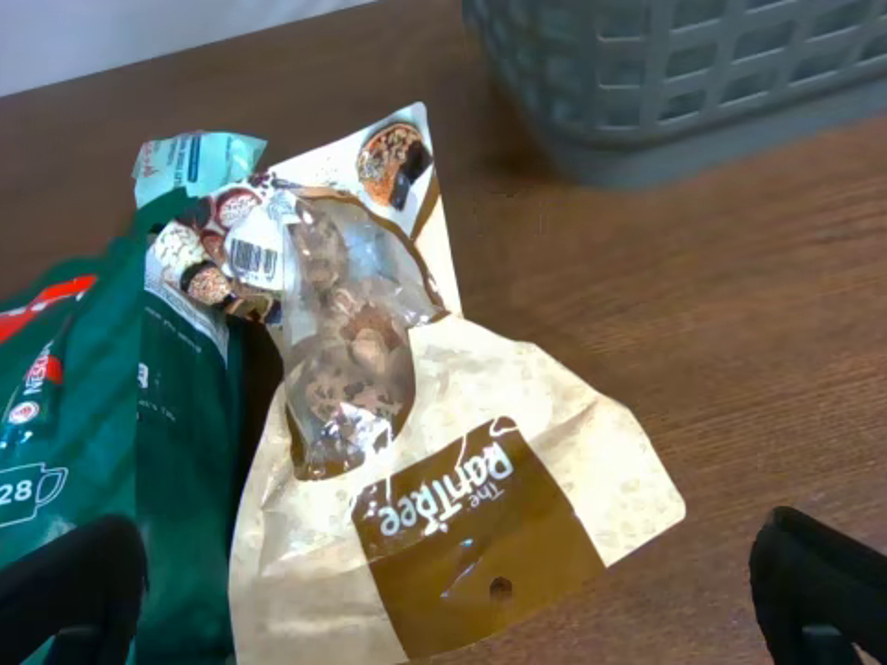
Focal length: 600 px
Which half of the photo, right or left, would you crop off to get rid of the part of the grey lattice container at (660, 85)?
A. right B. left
A
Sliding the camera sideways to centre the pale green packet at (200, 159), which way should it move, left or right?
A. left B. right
A
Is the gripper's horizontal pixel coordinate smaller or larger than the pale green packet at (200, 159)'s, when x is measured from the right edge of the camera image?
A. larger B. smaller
B
